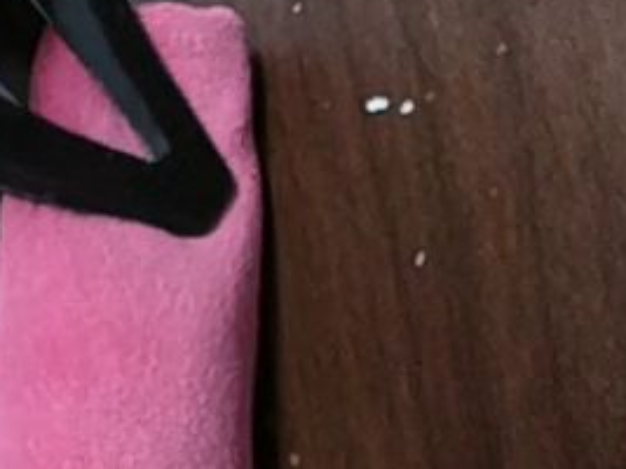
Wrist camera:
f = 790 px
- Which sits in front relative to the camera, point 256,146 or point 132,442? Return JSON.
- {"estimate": "point 132,442"}
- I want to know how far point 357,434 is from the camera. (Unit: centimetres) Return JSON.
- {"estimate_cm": 14.1}
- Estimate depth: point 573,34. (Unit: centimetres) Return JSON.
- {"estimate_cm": 12.4}
